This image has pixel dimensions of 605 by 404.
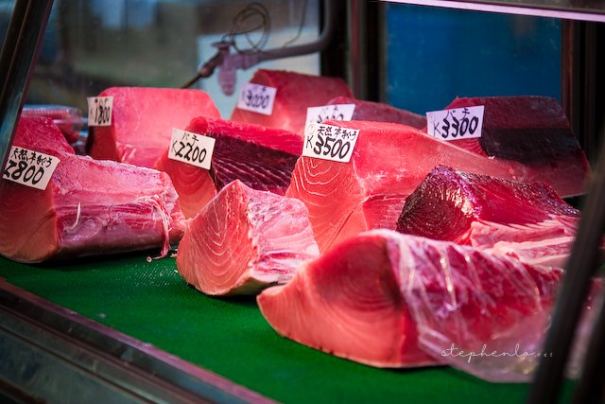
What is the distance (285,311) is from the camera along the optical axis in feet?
7.20

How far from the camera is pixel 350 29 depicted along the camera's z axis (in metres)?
6.28

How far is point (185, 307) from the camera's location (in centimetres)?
255

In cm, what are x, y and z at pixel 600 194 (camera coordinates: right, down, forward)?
(44, -1, 122)

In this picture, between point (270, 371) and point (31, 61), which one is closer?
point (270, 371)

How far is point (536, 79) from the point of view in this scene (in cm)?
525

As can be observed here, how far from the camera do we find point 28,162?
3.39 m

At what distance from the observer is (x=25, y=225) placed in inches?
129

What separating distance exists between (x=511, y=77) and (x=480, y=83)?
256 millimetres

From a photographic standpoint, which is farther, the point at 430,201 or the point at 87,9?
the point at 87,9

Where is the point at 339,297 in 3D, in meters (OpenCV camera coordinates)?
(0.09, 0.24, 2.08)

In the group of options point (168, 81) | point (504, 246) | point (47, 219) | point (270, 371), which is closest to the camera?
point (270, 371)

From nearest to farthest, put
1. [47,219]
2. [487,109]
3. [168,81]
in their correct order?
[47,219], [487,109], [168,81]

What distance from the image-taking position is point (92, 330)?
225 cm

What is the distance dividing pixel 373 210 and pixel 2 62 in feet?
4.49

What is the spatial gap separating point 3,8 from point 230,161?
255cm

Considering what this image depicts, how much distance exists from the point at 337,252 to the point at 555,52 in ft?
11.6

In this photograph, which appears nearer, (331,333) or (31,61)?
(331,333)

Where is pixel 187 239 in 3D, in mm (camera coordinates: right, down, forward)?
(-401, 132, 2857)

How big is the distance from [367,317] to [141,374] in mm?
564

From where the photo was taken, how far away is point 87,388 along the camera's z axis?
211cm

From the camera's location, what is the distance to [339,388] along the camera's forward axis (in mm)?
1808

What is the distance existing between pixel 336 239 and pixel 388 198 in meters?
0.25
